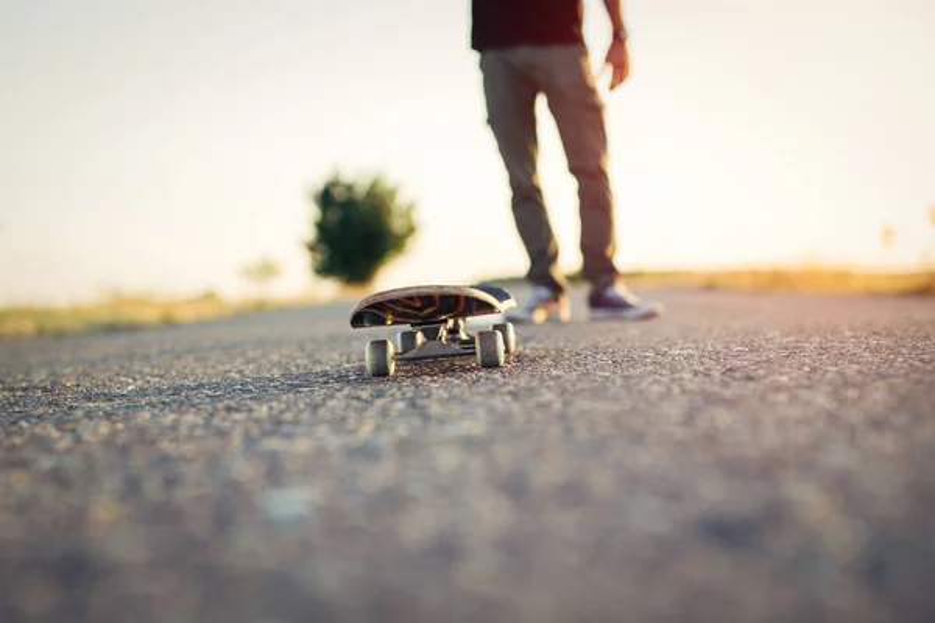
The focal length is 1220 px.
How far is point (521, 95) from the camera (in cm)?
411.9
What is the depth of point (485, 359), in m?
3.097
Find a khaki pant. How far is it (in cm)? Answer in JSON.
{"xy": [577, 142], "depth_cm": 410.3}
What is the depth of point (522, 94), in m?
4.121
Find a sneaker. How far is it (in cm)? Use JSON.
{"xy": [620, 306], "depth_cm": 427.8}
